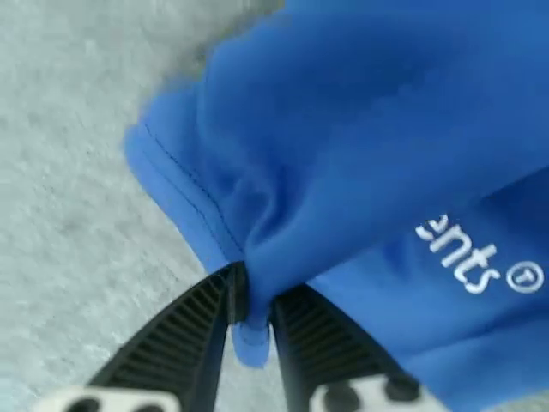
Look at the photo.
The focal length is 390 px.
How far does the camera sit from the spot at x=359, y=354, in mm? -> 87 millimeters
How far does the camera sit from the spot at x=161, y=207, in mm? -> 183 millimeters
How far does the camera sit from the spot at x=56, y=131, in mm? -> 190 millimeters
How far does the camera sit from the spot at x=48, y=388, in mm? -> 224 millimeters
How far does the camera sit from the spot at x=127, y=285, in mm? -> 200 millimeters
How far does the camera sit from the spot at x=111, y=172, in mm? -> 189 millimeters
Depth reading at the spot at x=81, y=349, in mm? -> 214 millimeters
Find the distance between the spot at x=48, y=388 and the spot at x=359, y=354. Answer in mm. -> 216 millimeters
